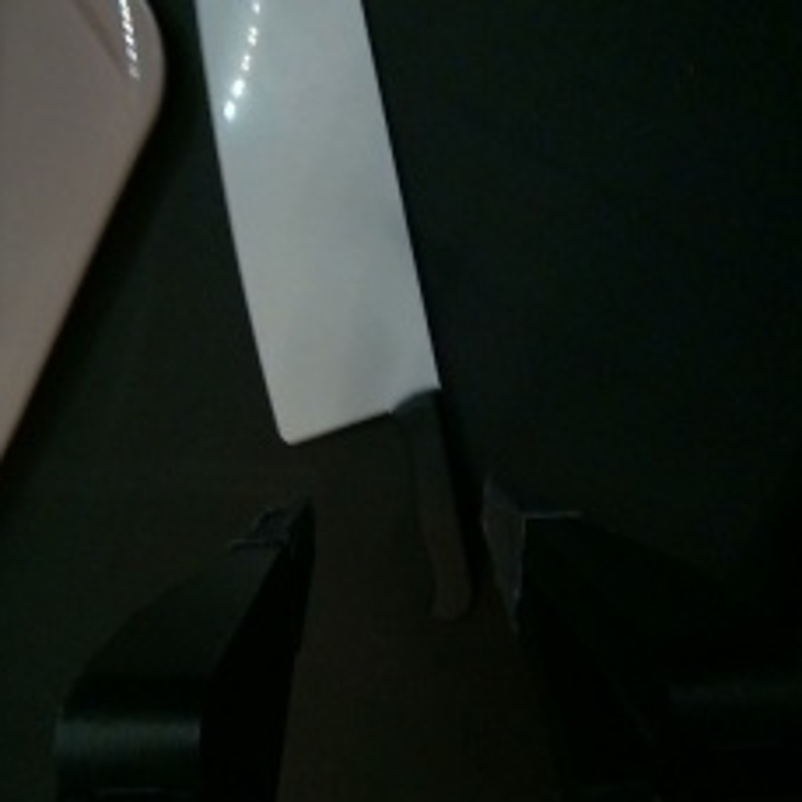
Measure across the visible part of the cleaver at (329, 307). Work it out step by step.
Real size ≈ 4.7 cm
Edges: (253, 323), (417, 289)
Apparent size = sqrt((417 - 253)^2 + (323 - 289)^2) = 167 px
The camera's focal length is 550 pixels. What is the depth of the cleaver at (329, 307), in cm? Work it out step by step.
Distance from the camera = focal length * real size / apparent size = 550 * 4.7 / 167 = 15.5 cm
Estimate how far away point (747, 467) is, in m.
0.139
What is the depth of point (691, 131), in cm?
13.1
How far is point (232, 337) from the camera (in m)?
0.160
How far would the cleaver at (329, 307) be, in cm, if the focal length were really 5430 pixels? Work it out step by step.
Distance from the camera = focal length * real size / apparent size = 5430 * 4.7 / 167 = 152.8 cm
